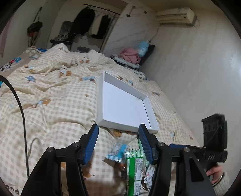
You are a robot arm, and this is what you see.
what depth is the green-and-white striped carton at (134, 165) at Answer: ~18.0cm
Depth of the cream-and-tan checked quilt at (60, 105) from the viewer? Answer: ~22.0cm
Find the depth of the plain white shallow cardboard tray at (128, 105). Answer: ~38.3cm
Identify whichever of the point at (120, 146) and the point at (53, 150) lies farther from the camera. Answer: the point at (120, 146)
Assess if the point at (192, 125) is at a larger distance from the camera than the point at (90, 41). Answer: no
